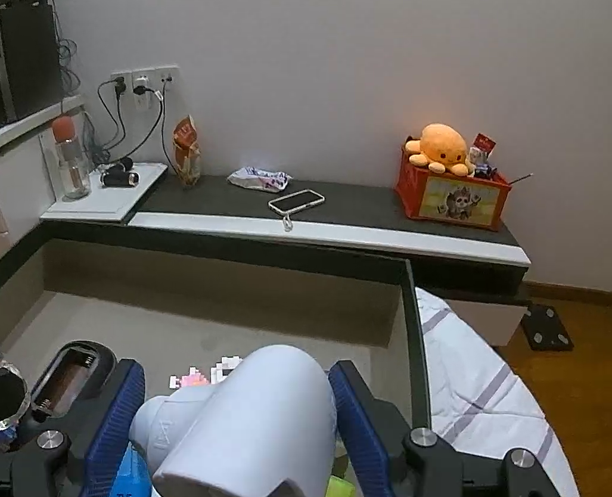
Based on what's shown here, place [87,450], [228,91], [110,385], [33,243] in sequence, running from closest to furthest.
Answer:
[87,450] → [110,385] → [33,243] → [228,91]

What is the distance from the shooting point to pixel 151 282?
0.248 metres

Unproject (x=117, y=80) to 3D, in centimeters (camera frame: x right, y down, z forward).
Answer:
(-59.9, -57.9, 101.9)

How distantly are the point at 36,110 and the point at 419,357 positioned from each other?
1201mm

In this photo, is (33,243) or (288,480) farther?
(33,243)

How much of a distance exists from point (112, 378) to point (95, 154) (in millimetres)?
1299

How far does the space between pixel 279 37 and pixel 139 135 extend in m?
0.576

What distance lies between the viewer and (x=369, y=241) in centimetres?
94.3

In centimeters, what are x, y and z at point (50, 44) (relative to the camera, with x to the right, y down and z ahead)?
(-77.2, -69.2, 83.8)

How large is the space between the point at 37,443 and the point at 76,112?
1.302 metres

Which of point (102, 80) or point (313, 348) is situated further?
point (102, 80)

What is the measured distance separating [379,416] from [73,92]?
138.0cm

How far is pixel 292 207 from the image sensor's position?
104.6cm

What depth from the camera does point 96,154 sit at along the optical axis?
112.9 centimetres

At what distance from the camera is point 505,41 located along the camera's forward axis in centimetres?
93.7

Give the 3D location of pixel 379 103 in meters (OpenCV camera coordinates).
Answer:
(0.246, -0.454, 1.092)

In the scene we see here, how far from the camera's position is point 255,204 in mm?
1053

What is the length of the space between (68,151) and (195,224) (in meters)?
0.452

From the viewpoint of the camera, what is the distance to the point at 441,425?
0.622 feet

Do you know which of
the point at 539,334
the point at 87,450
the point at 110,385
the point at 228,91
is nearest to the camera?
the point at 87,450

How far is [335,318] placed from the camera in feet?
0.797

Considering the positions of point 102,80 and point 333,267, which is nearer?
point 333,267

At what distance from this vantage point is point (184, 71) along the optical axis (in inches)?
40.51
